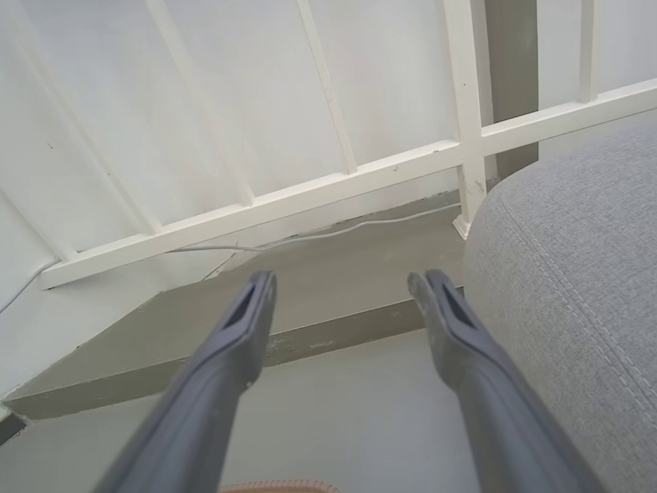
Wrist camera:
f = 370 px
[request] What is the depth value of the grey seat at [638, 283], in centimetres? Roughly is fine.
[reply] 19
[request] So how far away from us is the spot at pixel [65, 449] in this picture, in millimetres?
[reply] 660
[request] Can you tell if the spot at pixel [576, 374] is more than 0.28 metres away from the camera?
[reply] No.
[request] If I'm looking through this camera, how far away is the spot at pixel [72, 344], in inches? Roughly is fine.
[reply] 31
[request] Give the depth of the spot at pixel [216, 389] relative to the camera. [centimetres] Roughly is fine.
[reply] 7
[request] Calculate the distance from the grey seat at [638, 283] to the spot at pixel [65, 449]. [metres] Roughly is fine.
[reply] 0.89
